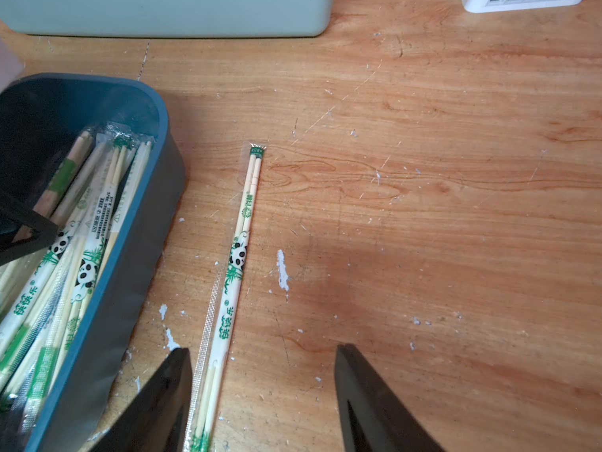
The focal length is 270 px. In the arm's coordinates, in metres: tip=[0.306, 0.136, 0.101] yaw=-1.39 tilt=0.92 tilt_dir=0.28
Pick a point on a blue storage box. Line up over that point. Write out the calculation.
Blue storage box: pixel (18, 134)
Where the gripper would land: (280, 353)
Offset right in the picture ≈ -0.219 m
Offset up in the picture ≈ 0.154 m
Picture right, in the arm's axes = (cos(yaw), sin(yaw)) = (cos(-1.39), sin(-1.39)) = (0.180, -0.984)
Picture up, in the arm's axes = (-sin(yaw), cos(yaw)) = (0.984, 0.180)
Move = offset right * picture right + offset up * picture up = -0.219 * (0.180, -0.984) + 0.154 * (0.984, 0.180) = (0.112, 0.243) m
Target = tip + move = (0.306, 0.136) + (0.112, 0.243) = (0.418, 0.379) m
Distance to move = sqrt(0.112^2 + 0.243^2) = 0.268 m
Lined up already (within 0.02 m)? 0.268 >= 0.02, so no
